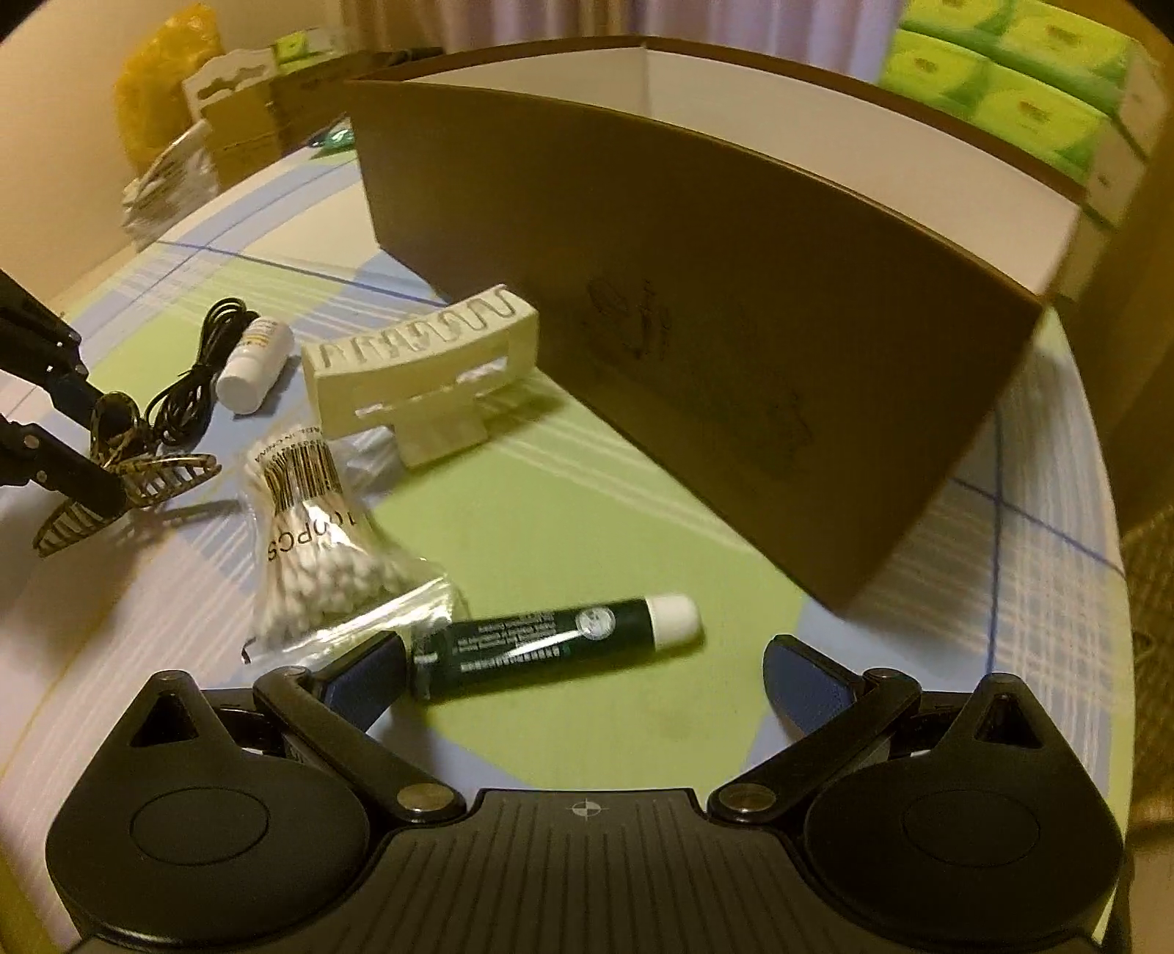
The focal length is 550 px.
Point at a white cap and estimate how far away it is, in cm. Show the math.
Position in the image: (674, 614)
Opposite edges: (669, 594), (680, 644)
Span in the image = sqrt((680 - 669)**2 + (644 - 594)**2) = 51 px
True span ~ 1.4 cm
Depth = focal length * true span / span in the image = 550 * 1.4 / 51 = 15.1 cm
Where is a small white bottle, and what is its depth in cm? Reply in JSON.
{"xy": [263, 349], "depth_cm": 21.2}
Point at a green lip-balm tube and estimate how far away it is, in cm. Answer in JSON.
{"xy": [467, 654], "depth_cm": 14.2}
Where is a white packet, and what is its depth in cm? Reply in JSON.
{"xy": [336, 584], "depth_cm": 14.4}
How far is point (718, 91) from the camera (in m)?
0.296
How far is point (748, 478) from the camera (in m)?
0.158
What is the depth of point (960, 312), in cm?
7.8
